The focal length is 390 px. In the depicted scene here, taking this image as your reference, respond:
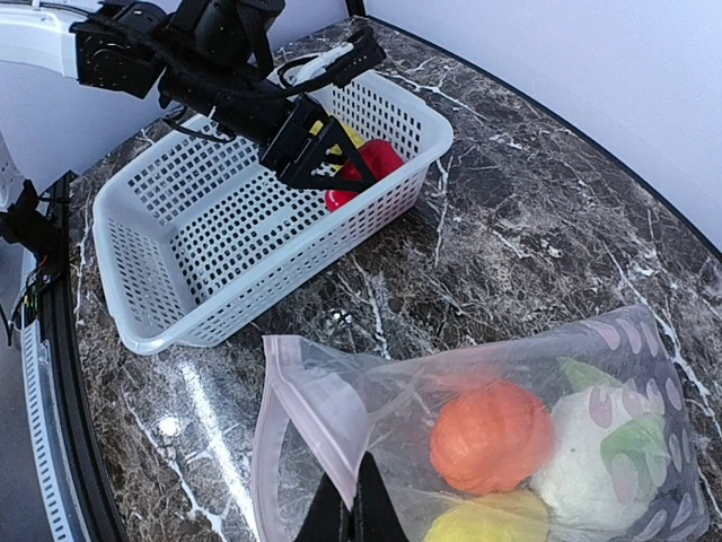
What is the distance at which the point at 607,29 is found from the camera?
317 mm

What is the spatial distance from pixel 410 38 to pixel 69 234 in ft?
2.277

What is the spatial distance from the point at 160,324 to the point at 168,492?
16.8cm

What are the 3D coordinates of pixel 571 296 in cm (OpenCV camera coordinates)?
(21.3, 2.4, 33.1)

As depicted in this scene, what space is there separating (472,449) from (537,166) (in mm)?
349

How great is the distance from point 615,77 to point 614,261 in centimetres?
22.7

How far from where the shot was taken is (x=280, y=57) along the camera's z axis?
667mm

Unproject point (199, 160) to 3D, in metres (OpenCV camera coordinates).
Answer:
(-0.190, -0.139, 0.448)

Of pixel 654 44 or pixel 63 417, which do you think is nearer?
pixel 654 44

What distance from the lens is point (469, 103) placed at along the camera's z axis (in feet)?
1.608

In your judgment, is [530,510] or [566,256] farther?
[566,256]

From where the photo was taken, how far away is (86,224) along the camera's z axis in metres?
0.541

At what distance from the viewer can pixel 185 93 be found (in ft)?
0.897

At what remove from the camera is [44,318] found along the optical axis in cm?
45.6

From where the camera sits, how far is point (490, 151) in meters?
0.438

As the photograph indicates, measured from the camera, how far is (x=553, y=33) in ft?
1.275

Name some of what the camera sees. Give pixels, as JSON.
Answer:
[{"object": "pinkish zipper strip", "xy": [262, 452]}, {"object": "clear zip-top bag", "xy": [451, 384]}]
